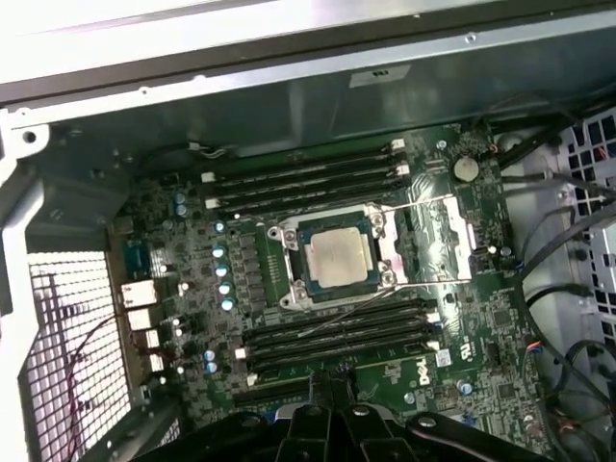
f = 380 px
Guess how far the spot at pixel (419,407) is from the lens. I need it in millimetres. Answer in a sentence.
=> The range from the camera to the spot at pixel (419,407) is 303 millimetres.
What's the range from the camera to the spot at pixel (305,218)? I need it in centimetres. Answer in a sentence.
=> Measured from the camera, the spot at pixel (305,218) is 30.5 centimetres away.
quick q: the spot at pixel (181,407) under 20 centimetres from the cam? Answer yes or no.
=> no
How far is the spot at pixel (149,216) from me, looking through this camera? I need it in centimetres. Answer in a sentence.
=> The spot at pixel (149,216) lies at roughly 30.5 centimetres from the camera.
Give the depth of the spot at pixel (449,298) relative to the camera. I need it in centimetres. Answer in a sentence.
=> The spot at pixel (449,298) has a depth from the camera of 30.6 centimetres.
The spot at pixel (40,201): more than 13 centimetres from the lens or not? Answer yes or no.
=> yes
